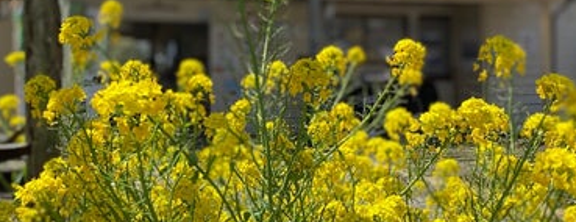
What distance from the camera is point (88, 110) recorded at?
237cm

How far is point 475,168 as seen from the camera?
2.45 metres

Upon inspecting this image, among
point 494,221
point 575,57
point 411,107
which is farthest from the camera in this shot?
point 575,57

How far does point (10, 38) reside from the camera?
37.6ft

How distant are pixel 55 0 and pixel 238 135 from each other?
155 cm

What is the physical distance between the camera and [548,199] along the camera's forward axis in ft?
6.89

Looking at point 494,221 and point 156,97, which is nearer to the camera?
point 156,97

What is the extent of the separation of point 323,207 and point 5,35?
9.91 metres

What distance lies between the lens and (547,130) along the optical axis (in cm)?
237

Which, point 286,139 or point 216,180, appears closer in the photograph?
point 286,139

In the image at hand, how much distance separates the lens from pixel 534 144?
212cm

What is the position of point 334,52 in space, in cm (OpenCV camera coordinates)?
(13, -17, 310)

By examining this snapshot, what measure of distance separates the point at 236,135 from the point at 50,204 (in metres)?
0.40

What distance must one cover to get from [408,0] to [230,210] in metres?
14.0

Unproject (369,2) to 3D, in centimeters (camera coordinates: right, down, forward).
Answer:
(116, -155, 1552)

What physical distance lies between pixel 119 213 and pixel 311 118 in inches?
18.1

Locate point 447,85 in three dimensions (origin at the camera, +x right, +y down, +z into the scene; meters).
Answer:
(2.02, -0.33, 13.75)

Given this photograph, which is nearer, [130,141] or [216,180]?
[130,141]

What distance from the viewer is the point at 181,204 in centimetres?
222

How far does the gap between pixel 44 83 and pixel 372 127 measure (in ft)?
4.84

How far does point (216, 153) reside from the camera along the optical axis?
7.60ft

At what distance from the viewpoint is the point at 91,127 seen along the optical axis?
2.12m

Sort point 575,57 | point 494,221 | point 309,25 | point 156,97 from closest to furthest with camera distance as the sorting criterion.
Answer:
point 156,97
point 494,221
point 309,25
point 575,57
